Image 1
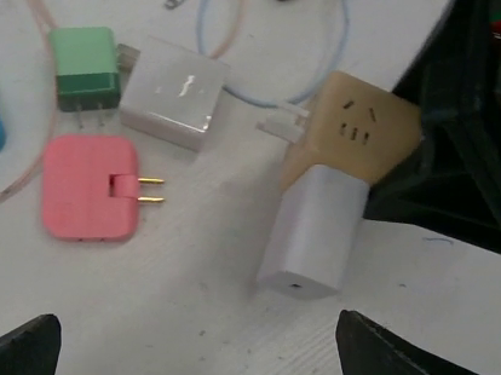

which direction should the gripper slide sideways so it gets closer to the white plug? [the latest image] Left
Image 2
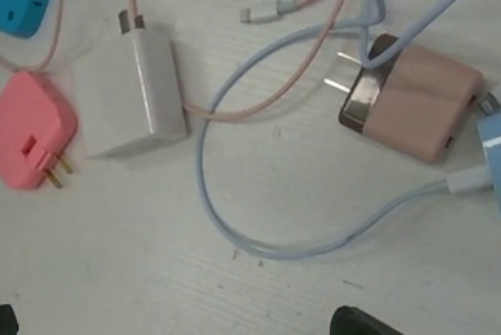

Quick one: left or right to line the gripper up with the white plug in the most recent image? Left
